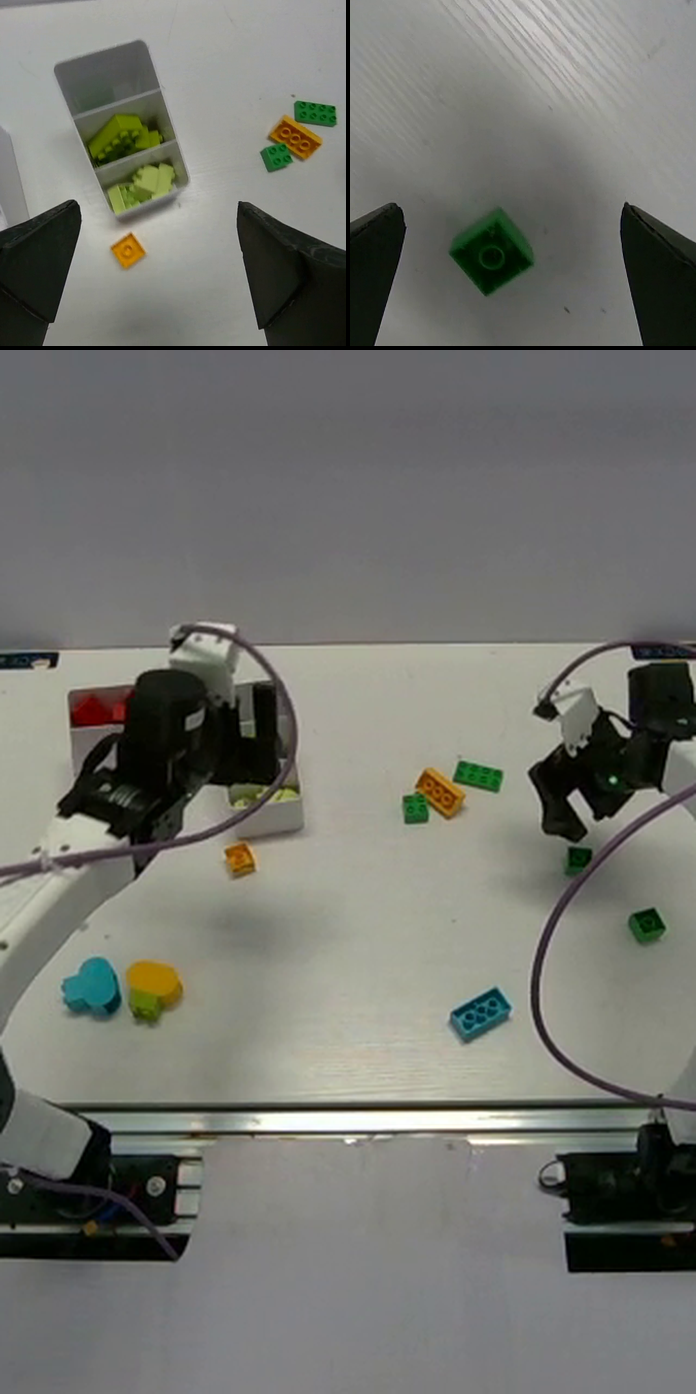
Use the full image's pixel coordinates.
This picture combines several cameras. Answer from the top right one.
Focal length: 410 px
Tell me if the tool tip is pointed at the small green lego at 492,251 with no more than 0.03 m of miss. no
